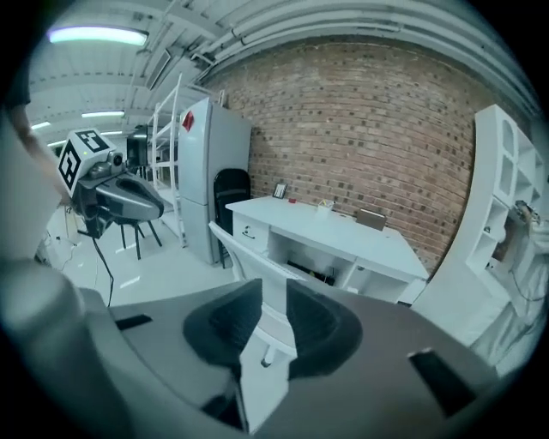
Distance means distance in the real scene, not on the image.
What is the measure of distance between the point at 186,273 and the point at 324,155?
1.675m

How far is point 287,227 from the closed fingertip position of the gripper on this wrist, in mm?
572

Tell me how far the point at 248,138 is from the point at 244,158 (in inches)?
8.19

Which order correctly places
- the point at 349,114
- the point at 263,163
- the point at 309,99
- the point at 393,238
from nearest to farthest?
the point at 393,238 < the point at 349,114 < the point at 309,99 < the point at 263,163

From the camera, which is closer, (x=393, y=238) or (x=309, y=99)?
(x=393, y=238)

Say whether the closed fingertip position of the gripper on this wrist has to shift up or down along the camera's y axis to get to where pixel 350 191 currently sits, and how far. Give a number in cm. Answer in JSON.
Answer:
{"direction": "up", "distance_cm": 26.2}

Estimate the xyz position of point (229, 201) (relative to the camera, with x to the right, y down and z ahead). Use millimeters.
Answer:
(-407, -145, 1150)

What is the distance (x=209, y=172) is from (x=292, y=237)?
80.3 cm

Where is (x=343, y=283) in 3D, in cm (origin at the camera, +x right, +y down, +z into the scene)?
(38.0, 35.9, 61.1)

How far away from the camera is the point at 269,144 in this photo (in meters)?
1.183

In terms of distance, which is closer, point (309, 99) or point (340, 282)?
point (340, 282)

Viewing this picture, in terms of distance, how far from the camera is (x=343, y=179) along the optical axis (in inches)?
37.18

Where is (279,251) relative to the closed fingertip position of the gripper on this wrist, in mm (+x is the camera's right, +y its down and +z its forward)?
(52, 229, 943)

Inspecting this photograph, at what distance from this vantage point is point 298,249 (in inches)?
47.41

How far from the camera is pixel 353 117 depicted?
0.754 meters

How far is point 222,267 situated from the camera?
49.11 inches

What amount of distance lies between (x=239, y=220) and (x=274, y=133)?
0.906 metres

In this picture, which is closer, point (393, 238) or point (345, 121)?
point (393, 238)

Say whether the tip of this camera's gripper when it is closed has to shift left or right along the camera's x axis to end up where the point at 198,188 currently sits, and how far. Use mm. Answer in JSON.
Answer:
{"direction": "left", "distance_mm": 605}

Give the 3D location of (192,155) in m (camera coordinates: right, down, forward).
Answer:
(-0.663, -0.507, 0.897)

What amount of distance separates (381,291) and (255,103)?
1996mm

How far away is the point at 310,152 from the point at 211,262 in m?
1.407

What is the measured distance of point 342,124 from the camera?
0.817 metres

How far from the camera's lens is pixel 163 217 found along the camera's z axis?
5.652ft

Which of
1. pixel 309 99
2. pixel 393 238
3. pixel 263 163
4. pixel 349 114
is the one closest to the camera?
pixel 393 238

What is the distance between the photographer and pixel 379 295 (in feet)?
2.061

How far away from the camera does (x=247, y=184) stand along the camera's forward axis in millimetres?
1288
